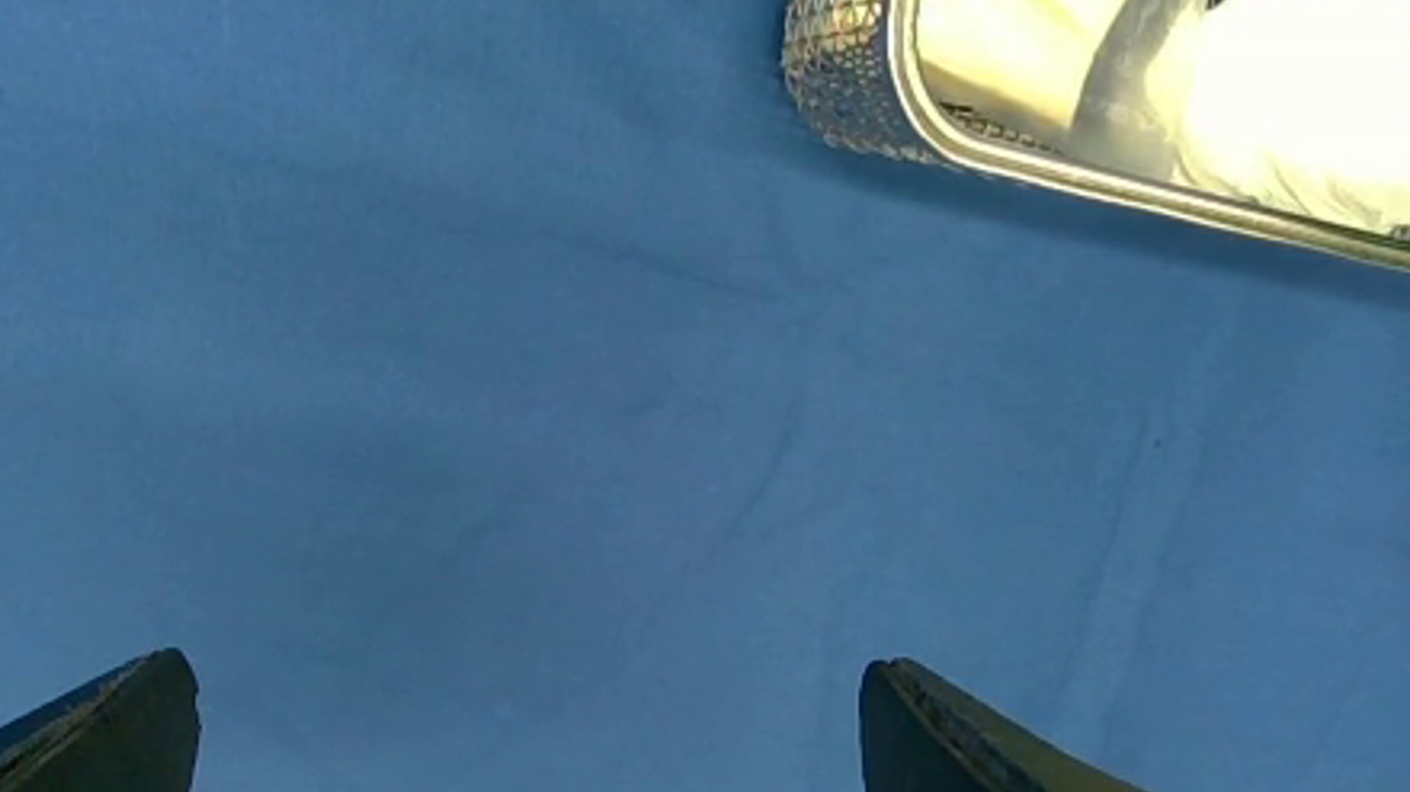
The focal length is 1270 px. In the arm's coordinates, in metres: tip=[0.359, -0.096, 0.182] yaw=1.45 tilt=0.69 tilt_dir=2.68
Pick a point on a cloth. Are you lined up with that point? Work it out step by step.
Cloth: at (241, 210)
Going straight down, the gripper lands at: (383, 446)
Offset right in the image ~ -0.030 m
Offset up in the image ~ 0.055 m
Image right, in the arm's axes = (cos(yaw), sin(yaw)) = (cos(1.45), sin(1.45)) = (0.121, 0.993)
Image up, in the arm's axes = (-sin(yaw), cos(yaw)) = (-0.993, 0.121)
Move = offset right * image right + offset up * image up = -0.030 * (0.121, 0.993) + 0.055 * (-0.993, 0.121) = (-0.058, -0.023) m
Goal = tip + move = (0.359, -0.096) + (-0.058, -0.023) = (0.301, -0.119) m
Distance to move = sqrt((-0.058)**2 + (-0.023)**2) = 0.062 m
Lined up (within 0.02 m)? 0.062 >= 0.02, so no
